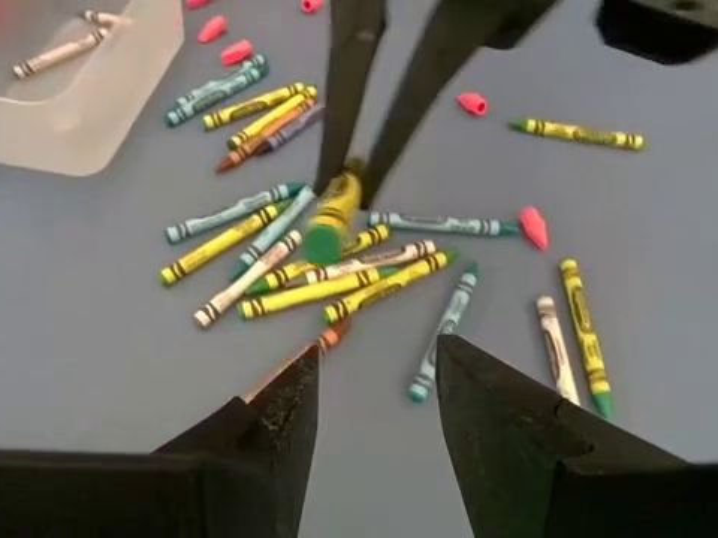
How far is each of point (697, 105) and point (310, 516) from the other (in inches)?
15.51

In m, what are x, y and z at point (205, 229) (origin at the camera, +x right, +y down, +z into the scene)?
(-0.093, -0.024, 0.286)

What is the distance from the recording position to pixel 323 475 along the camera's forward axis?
22.2 cm

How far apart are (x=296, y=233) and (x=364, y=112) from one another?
120mm

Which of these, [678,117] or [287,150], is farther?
[678,117]

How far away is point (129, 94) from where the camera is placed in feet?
1.03

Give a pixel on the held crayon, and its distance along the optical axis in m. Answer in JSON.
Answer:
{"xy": [332, 223], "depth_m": 0.097}

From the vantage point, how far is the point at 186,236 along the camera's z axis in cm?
28.5

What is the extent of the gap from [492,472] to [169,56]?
38.6 centimetres

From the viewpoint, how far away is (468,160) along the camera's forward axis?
0.33 meters

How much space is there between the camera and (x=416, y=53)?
0.416 feet

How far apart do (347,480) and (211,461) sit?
0.679 ft

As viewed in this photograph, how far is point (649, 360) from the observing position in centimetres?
26.5

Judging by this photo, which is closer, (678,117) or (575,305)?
(575,305)

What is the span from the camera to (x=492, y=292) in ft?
0.92

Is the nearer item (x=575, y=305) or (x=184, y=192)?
(x=575, y=305)

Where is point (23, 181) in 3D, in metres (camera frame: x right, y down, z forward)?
(-0.219, -0.057, 0.298)

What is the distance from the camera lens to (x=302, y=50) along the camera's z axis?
385 millimetres
